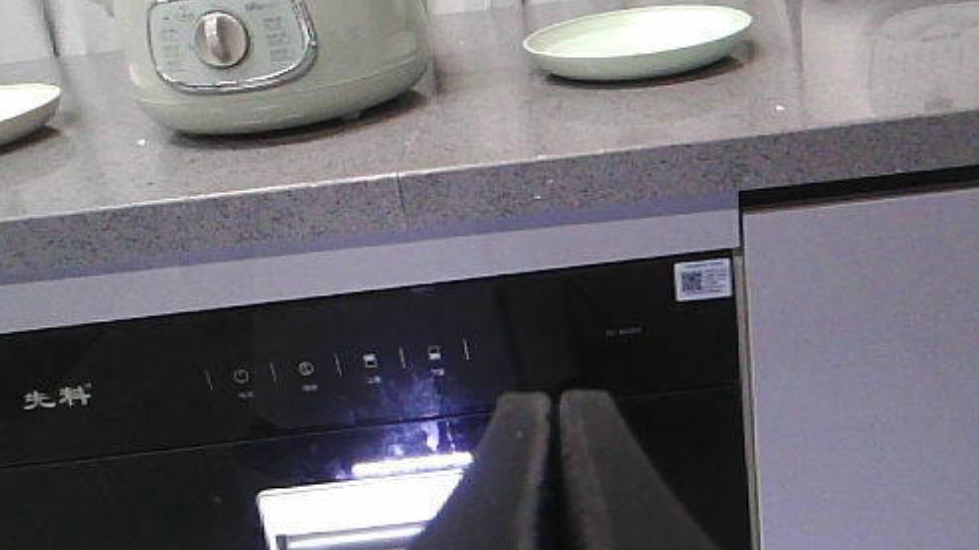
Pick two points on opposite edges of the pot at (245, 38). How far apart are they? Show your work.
True span ≈ 23.4 cm
Endpoints: (126, 54), (426, 15)
Span in the image = √((426 - 126)² + (54 - 15)²) = 303 px
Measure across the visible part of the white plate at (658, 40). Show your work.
True span ≈ 17.6 cm
Endpoints: (531, 55), (745, 31)
Span in the image = √((745 - 531)² + (55 - 31)²) = 215 px
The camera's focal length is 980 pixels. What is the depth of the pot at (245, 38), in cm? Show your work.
Distance from the camera = focal length · true span / span in the image = 980 · 23.4 / 303 = 75.7 cm
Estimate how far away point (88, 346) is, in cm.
71.6
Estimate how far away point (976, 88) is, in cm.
67.9
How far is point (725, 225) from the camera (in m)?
0.684
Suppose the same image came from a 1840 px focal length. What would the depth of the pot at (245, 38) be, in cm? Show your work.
Distance from the camera = focal length · true span / span in the image = 1840 · 23.4 / 303 = 142.1 cm
